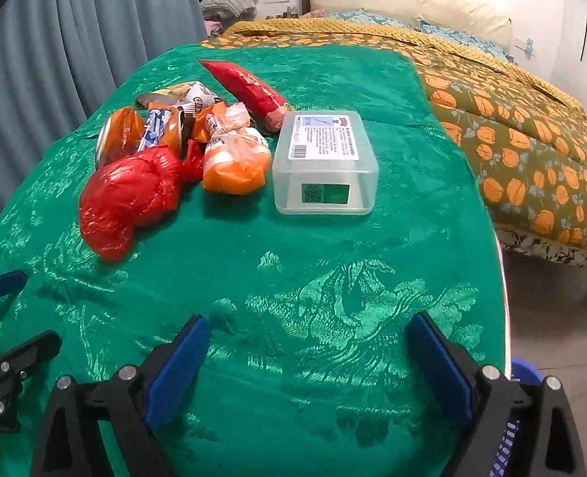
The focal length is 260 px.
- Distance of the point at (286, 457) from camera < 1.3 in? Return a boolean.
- False
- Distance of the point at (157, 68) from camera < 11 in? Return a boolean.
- False
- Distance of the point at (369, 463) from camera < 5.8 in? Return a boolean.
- True
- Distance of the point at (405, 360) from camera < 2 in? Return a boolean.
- False
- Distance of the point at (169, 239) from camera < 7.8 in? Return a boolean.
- True
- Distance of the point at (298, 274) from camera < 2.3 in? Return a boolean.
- False
